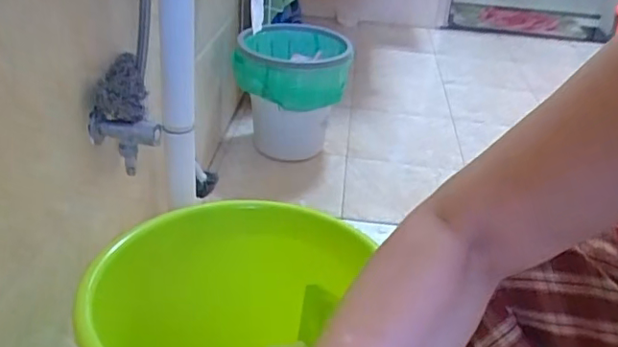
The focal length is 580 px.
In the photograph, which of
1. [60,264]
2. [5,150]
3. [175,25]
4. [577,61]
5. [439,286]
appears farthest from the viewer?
[577,61]

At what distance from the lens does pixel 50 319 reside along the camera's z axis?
25.62 inches

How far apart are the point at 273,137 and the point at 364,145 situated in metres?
0.27

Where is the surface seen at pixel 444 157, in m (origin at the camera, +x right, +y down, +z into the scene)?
(0.354, -0.041, 1.511)

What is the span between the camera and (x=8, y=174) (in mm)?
534

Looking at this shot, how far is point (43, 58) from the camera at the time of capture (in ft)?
1.88

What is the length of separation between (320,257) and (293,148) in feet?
2.14

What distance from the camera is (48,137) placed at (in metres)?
0.61

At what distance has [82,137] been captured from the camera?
685 millimetres

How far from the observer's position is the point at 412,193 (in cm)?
136.2

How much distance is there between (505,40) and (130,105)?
77.54 inches

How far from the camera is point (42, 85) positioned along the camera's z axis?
1.917 ft

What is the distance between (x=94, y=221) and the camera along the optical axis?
70.2 centimetres

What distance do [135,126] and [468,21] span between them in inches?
84.98

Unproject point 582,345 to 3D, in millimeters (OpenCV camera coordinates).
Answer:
(194, 122, 411)

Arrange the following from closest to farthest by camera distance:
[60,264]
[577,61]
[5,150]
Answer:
1. [5,150]
2. [60,264]
3. [577,61]

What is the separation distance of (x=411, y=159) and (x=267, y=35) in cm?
47.0

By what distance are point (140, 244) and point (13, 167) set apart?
6.42 inches

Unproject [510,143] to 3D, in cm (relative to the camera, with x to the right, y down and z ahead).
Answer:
(11.4, -1.7, 32.8)

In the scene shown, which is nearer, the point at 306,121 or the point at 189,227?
the point at 189,227

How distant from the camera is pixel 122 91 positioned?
2.250 feet

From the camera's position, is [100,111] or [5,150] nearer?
[5,150]
